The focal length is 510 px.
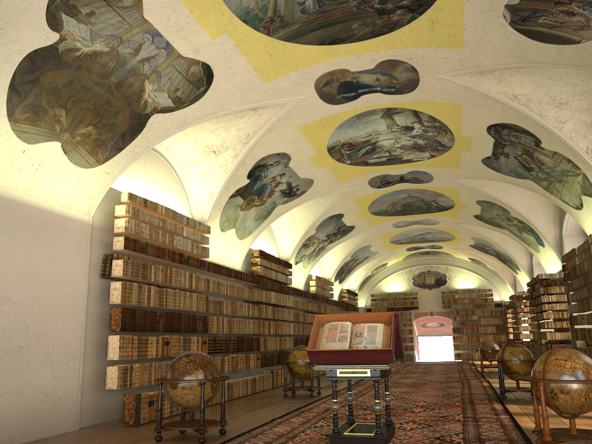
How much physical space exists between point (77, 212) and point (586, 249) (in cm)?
1190

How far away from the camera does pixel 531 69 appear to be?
10.5 meters

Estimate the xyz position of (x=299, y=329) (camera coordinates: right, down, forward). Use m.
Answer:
(0.16, 4.25, 22.33)

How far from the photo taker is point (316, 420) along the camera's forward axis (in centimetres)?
1015

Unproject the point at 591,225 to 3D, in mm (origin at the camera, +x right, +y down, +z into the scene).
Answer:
(8287, -199, 14393)

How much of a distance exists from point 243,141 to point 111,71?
4879mm

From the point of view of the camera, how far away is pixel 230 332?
1539 cm

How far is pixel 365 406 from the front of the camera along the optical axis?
12139mm

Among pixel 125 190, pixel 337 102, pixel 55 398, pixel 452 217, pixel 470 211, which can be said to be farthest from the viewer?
pixel 452 217

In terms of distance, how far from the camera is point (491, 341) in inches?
932

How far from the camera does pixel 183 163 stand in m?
14.2

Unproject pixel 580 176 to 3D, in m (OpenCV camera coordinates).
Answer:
(7.17, -1.42, 12.91)

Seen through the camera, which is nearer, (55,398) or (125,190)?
(55,398)

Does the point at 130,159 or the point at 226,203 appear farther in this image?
the point at 226,203

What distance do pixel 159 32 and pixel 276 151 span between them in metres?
6.10

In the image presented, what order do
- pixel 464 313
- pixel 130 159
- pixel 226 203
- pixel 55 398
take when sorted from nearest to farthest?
pixel 55 398 < pixel 130 159 < pixel 226 203 < pixel 464 313

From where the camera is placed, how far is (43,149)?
905 centimetres

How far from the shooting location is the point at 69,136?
9.37 metres

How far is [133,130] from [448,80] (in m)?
7.00

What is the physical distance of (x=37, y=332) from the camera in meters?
9.01

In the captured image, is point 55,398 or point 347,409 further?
point 347,409

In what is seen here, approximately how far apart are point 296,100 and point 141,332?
22.0 ft

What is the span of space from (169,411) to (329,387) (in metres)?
7.54
